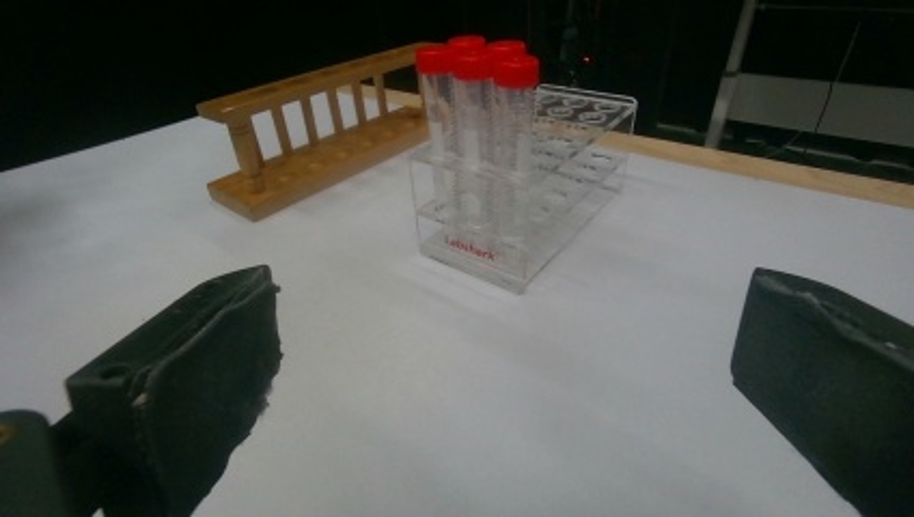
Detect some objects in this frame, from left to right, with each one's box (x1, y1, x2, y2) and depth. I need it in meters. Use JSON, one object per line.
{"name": "wooden test tube rack", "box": [196, 43, 427, 222], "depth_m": 0.364}
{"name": "clear acrylic tube rack", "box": [410, 84, 636, 293], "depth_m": 0.322}
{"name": "red-capped test tube", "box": [416, 43, 455, 155], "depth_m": 0.238}
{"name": "red-capped test tube", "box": [446, 34, 487, 52], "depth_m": 0.257}
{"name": "red-capped test tube", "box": [455, 50, 494, 230], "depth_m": 0.228}
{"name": "red-capped test tube", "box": [485, 39, 526, 60], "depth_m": 0.242}
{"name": "red-capped test tube", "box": [494, 54, 539, 246], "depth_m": 0.223}

